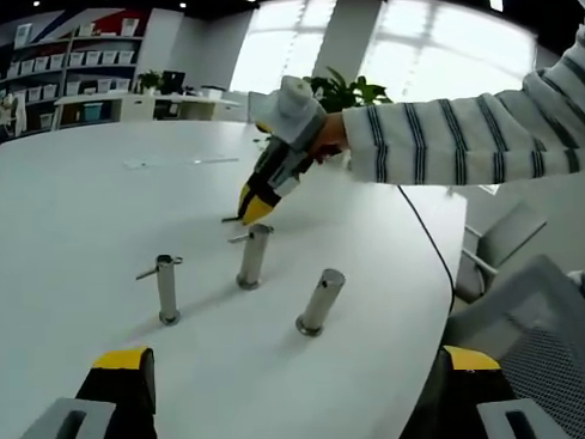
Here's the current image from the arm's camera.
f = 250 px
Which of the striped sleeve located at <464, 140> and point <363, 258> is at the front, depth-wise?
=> the striped sleeve located at <464, 140>
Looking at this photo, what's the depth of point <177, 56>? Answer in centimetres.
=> approximately 399.7 centimetres
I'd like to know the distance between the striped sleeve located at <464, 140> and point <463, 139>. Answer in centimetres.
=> approximately 0.2 centimetres
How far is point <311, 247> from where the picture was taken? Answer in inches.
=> approximately 13.9 inches
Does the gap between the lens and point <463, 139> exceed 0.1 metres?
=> yes
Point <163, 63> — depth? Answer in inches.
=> approximately 151.3 inches
